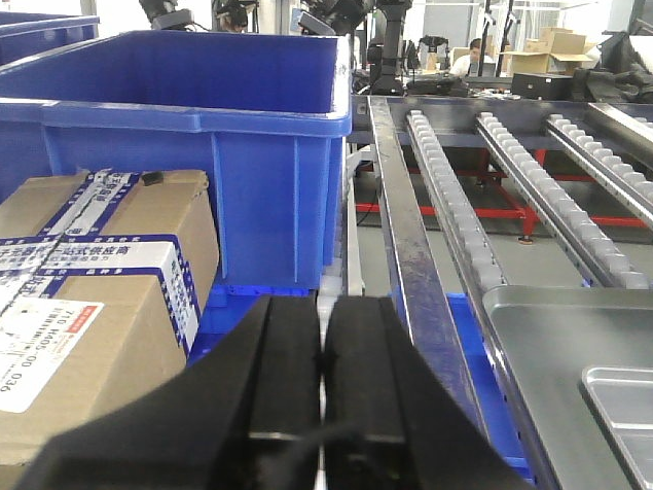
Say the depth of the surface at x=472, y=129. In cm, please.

106cm

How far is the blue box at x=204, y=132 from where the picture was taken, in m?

0.38m

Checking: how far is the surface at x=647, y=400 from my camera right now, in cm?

36cm

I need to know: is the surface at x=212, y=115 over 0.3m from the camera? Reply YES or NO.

YES

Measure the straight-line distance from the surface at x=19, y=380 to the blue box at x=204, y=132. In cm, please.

21cm

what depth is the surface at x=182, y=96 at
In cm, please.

77cm

